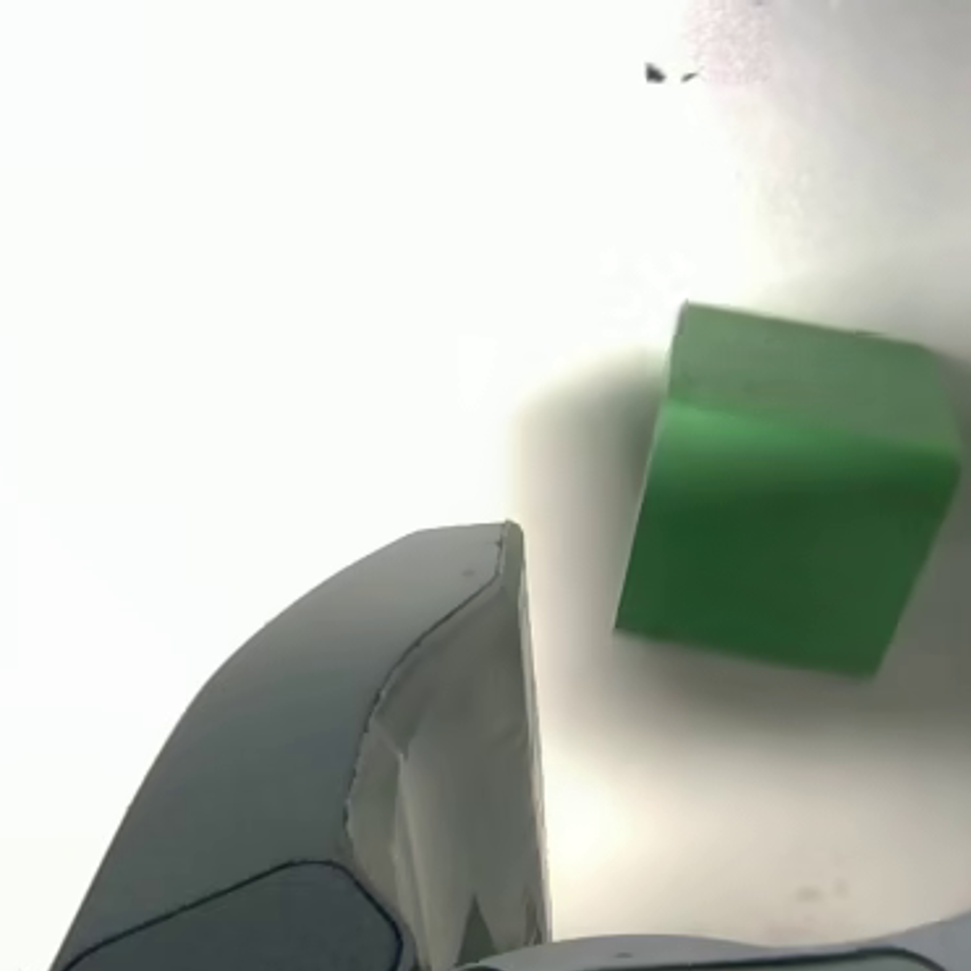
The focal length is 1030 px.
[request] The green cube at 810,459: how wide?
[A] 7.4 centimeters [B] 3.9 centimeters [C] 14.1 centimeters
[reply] B
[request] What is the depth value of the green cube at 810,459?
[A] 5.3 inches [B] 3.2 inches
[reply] A
